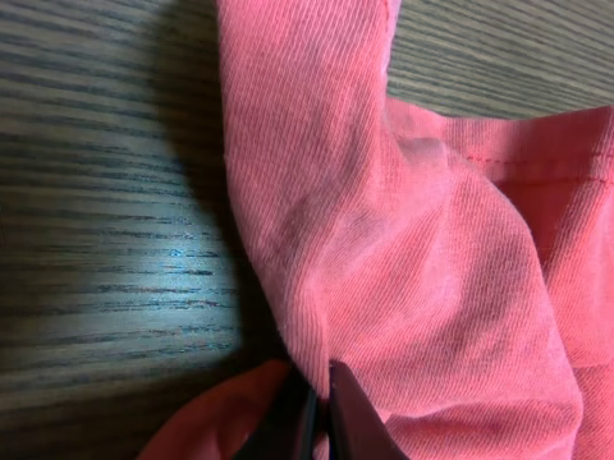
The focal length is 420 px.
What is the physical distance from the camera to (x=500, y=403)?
0.117 meters

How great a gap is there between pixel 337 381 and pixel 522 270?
66 mm

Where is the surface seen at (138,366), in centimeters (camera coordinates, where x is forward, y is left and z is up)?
(8.8, 3.5, -2.9)

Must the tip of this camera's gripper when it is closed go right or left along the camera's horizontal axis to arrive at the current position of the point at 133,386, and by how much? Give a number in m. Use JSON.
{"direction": "left", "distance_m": 0.039}

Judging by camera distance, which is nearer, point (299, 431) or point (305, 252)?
point (299, 431)

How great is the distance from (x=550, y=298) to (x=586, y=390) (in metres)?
0.047

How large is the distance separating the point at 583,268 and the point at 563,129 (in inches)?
1.69

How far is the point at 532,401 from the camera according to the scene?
122 millimetres

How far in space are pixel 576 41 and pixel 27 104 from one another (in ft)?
0.558

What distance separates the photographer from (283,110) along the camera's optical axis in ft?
0.288

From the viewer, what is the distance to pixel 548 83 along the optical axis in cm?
13.9

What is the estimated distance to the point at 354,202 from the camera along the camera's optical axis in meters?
0.091

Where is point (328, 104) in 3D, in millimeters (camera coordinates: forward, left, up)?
(89, -5, 27)

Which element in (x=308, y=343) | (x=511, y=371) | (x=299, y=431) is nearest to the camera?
(x=299, y=431)

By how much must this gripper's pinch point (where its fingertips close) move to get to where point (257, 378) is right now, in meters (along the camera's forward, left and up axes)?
(0.000, 0.014, 0.000)

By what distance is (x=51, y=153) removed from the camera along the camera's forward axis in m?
0.081

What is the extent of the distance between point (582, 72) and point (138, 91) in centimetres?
15.1

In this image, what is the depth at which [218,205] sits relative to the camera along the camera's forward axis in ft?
0.309

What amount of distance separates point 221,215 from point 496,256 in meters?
0.074

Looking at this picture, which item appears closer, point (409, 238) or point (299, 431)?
point (299, 431)

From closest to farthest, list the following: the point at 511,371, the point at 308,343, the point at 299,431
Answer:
the point at 299,431, the point at 308,343, the point at 511,371

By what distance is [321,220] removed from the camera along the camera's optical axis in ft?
0.294

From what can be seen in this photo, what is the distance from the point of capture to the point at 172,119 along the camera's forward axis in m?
0.090

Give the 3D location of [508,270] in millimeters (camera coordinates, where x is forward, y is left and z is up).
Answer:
(112, -56, -11)

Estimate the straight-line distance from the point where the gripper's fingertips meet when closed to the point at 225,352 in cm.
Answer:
2.2

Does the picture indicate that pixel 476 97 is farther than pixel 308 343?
Yes

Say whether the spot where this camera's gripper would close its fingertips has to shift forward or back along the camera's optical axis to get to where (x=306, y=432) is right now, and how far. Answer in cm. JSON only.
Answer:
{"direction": "back", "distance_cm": 2.5}
